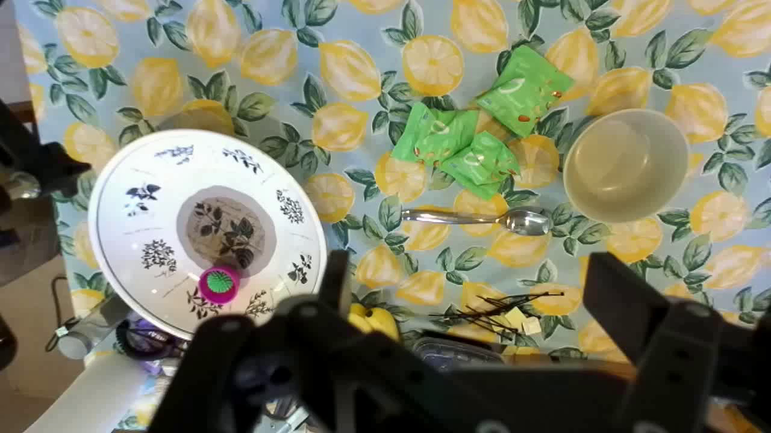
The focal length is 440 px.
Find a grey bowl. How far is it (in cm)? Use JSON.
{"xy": [626, 165], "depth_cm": 58.0}
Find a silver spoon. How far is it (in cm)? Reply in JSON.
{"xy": [464, 218], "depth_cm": 63.6}
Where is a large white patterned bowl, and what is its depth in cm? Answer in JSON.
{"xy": [151, 198], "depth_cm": 63.9}
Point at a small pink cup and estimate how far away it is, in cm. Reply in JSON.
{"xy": [218, 285], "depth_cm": 66.7}
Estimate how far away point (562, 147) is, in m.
0.589
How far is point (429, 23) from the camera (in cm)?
54.5
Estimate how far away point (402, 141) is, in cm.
58.7
